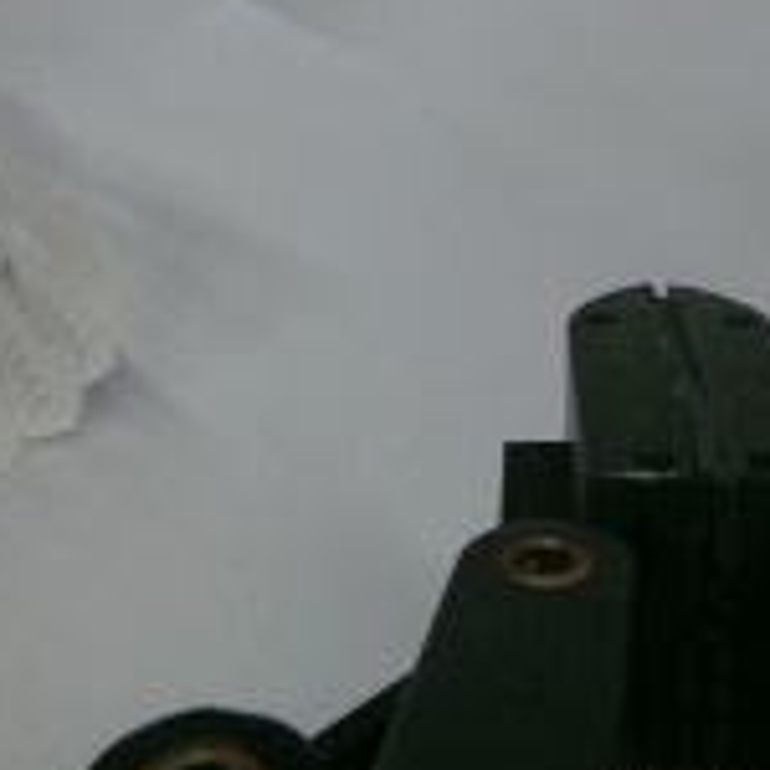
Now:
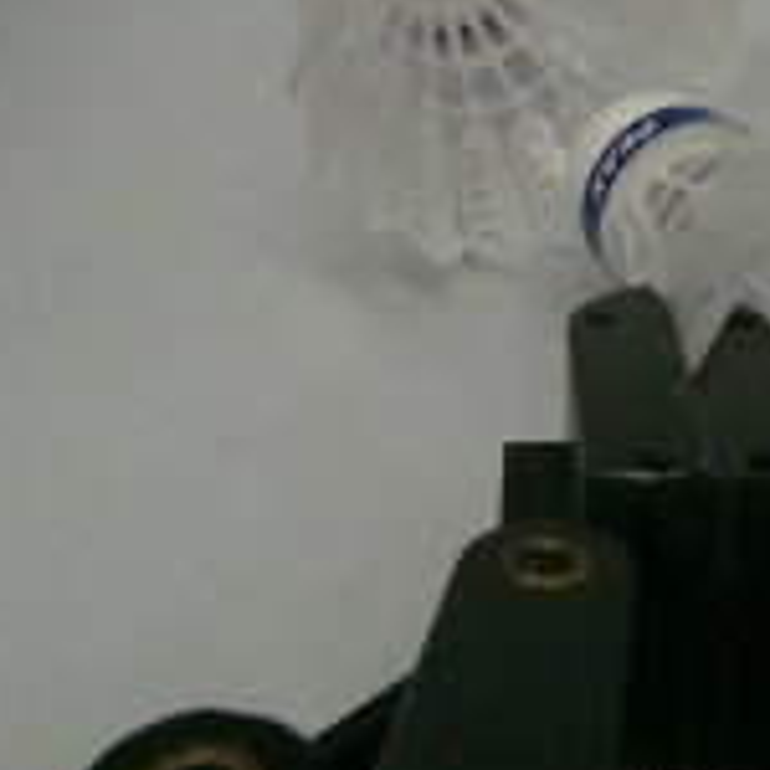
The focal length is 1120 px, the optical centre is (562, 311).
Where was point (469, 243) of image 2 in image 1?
out of view
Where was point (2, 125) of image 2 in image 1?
out of view
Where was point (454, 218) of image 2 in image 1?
out of view
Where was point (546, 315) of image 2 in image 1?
out of view
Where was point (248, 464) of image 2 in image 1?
out of view
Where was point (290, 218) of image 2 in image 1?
out of view
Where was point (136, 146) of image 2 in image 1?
out of view
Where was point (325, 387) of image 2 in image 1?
out of view
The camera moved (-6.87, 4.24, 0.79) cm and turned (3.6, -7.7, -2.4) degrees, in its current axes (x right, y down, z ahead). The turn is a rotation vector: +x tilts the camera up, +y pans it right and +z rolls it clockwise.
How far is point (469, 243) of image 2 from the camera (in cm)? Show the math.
In image 1: out of view, so can't triangulate
Estimated depth: about 17.1 cm
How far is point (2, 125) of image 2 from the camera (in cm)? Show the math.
In image 1: out of view, so can't triangulate
Estimated depth: about 20.2 cm
